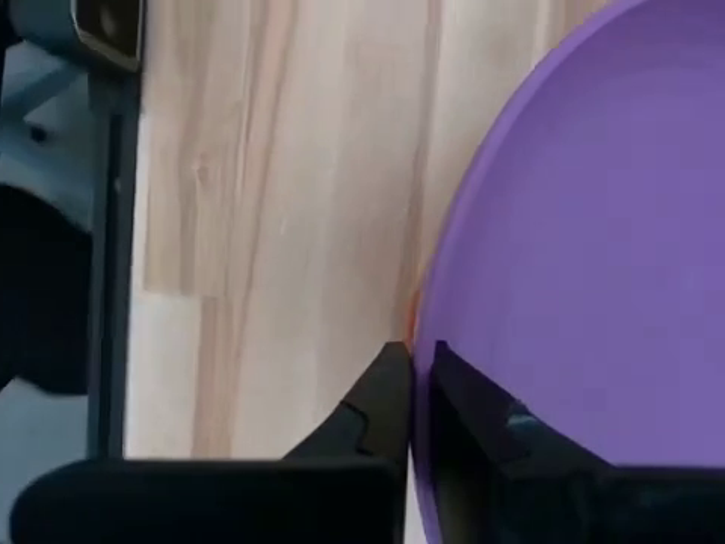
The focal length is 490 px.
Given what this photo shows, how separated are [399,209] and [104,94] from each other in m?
0.145

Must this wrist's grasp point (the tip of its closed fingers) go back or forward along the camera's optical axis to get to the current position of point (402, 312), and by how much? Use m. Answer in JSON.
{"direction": "forward", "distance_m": 0.129}

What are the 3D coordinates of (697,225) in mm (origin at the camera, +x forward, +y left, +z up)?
(135, -94, 13)

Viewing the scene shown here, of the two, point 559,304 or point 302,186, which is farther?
point 302,186

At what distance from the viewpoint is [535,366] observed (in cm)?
12.4

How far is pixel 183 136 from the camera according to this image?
23.2 centimetres

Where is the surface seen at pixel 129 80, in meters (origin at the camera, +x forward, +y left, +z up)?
(0.221, 0.106, 0.087)

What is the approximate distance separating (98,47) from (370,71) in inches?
4.44

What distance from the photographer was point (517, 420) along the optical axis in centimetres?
6.8

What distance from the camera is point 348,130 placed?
0.229 metres

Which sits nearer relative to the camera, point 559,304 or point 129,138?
point 559,304

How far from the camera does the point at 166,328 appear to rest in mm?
242

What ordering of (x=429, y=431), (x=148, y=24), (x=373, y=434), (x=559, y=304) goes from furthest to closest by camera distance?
(x=148, y=24) → (x=559, y=304) → (x=429, y=431) → (x=373, y=434)

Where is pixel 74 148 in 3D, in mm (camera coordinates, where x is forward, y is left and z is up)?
(247, 146, 62)

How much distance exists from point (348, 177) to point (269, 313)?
0.076 metres

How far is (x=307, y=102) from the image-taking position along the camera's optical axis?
229mm

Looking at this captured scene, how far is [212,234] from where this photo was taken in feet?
0.776

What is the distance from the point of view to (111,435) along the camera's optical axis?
251mm

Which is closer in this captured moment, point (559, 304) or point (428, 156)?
point (559, 304)

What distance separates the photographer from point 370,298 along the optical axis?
0.237m

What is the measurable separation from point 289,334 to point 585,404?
0.147 m

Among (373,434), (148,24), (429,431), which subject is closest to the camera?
(373,434)

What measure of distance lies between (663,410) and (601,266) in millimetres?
48

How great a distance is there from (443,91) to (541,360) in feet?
0.483

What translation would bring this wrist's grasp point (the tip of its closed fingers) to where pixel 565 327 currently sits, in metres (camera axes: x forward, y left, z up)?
(0.018, -0.041, 0.005)

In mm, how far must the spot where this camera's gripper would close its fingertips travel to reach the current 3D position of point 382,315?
129

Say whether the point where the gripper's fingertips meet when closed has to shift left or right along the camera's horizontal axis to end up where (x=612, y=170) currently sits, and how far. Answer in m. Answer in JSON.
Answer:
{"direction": "right", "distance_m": 0.053}
